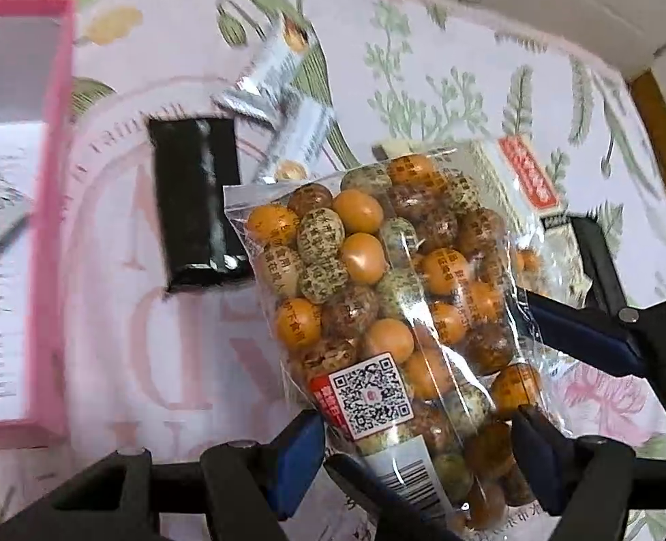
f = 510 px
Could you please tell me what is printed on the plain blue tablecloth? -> The cloth is pale pink, with plants and lettering.
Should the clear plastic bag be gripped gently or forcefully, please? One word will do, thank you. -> Gently
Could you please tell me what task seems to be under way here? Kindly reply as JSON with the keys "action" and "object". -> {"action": "gripping or picking up", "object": "clear bag of round snacks"}
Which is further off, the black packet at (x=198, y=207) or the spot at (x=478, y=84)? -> the spot at (x=478, y=84)
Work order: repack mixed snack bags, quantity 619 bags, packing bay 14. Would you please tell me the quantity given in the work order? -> 619 bags
